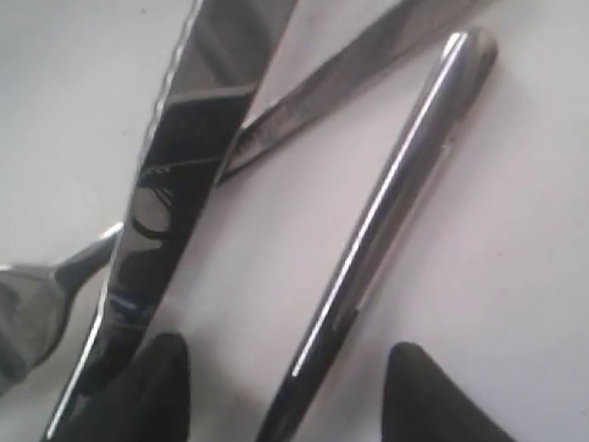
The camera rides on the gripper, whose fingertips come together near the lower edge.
The displacement from the fingertips to the spoon handle at (390, 200) in the end-effector frame is 2 centimetres right, 4 centimetres up and 2 centimetres forward.
